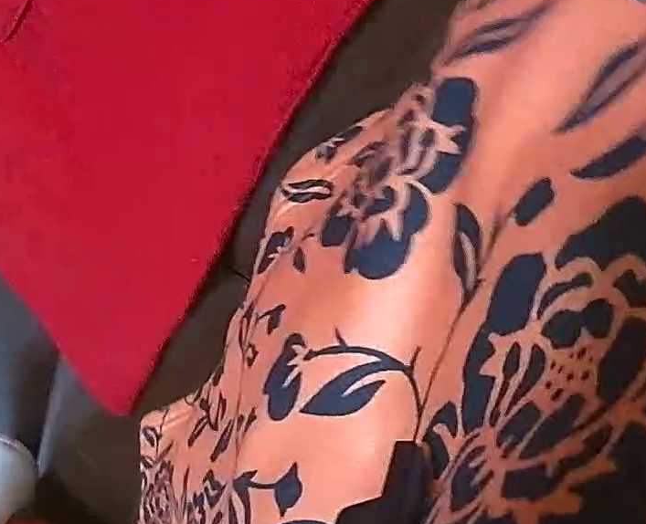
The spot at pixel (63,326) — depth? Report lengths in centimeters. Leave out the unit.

55.1

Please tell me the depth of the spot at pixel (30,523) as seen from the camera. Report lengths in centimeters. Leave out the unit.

62.2

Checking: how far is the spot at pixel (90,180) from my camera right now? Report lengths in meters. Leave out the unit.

0.464

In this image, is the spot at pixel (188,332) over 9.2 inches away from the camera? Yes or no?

Yes.

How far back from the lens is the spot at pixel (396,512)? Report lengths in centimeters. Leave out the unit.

9.3

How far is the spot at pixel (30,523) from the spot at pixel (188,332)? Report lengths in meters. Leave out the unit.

0.425

